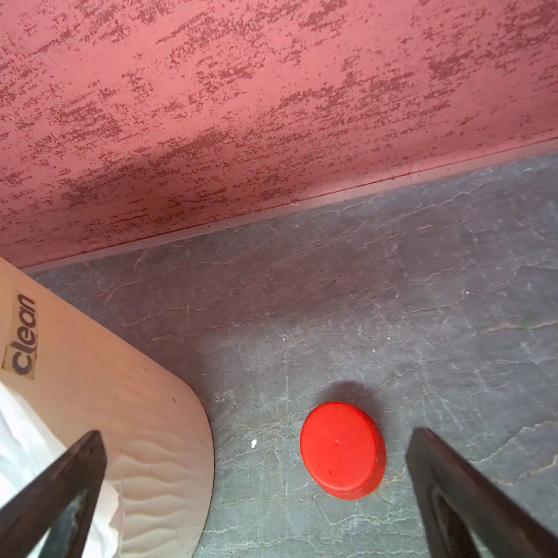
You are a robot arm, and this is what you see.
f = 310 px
What's the actual width across the loose red cap at [342, 449]? Measure in cm. Just the number. Answer: 6.7
Depth estimate for the loose red cap at [342, 449], please. Measure in cm. Just the number. Answer: 25.8
Give me the range from the camera to the desk at [488, 289]. Measure in cm. Just the number. Answer: 30.1
Not the pixel distance, the real one: how far is the loose red cap at [342, 449] from the desk at [488, 289]? Measure in cm. Just the number. Answer: 20.0
